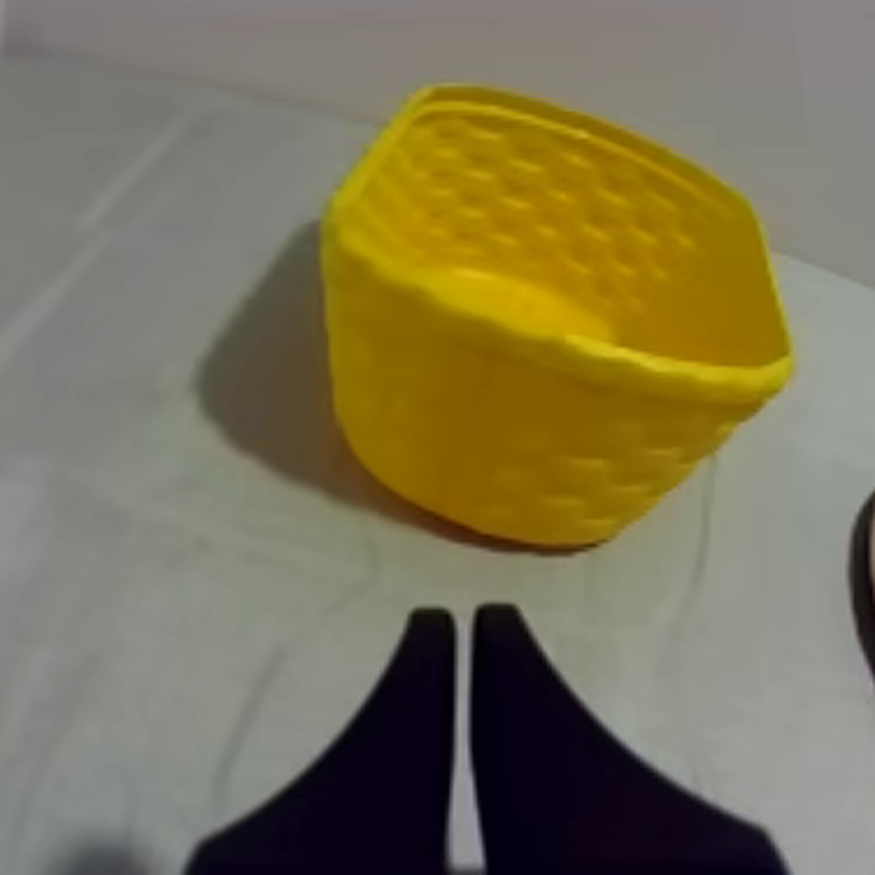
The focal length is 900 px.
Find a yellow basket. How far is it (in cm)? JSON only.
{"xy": [545, 350], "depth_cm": 30.0}
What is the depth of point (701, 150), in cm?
64.5
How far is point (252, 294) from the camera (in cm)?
46.9
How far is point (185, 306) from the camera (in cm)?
44.7
